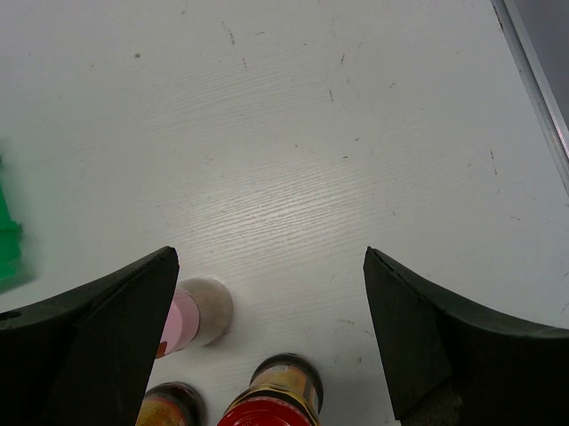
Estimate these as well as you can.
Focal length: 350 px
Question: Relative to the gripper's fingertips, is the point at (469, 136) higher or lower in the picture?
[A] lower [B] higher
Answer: [B]

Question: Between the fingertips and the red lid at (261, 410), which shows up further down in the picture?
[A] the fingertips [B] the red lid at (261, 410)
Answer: [B]

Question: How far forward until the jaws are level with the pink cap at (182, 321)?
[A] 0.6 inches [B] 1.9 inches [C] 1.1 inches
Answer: [A]

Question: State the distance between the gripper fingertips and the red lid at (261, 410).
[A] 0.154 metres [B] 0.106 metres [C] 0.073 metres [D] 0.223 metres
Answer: [B]

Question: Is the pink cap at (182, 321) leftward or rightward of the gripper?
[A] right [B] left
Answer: [B]

